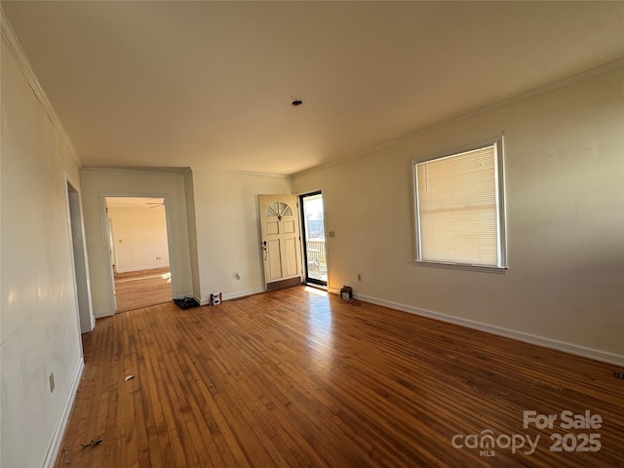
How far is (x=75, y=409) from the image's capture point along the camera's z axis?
6.92 ft

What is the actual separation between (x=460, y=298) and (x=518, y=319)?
1.91ft

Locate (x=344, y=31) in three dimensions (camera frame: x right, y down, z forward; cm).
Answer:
(20, -123, 159)

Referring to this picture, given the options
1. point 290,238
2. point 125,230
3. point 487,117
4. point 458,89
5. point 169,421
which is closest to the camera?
point 169,421

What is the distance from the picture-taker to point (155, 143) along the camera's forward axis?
335 centimetres

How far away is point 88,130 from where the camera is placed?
2.80m

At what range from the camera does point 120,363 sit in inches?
112

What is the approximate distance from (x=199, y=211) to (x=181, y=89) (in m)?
2.98

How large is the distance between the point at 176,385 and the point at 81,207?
10.6 feet

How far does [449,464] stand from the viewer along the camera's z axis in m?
1.47

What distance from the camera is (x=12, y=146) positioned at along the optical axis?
1.43m

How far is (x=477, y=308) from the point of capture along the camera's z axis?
3084mm

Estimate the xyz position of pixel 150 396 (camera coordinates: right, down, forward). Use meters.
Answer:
(-1.38, 1.38, 2.23)

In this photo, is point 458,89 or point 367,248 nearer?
point 458,89

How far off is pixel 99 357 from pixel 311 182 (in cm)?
423

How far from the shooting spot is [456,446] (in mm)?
1586

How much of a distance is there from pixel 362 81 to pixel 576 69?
183 cm

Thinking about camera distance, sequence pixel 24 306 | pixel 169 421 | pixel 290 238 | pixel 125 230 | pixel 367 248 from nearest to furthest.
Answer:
1. pixel 24 306
2. pixel 169 421
3. pixel 367 248
4. pixel 290 238
5. pixel 125 230

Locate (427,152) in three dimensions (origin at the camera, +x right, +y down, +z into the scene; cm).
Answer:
(150, -106, 341)

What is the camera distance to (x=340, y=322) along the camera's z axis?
360 cm

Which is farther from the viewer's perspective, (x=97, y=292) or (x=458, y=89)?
(x=97, y=292)

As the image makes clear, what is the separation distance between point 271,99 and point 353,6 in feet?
3.66
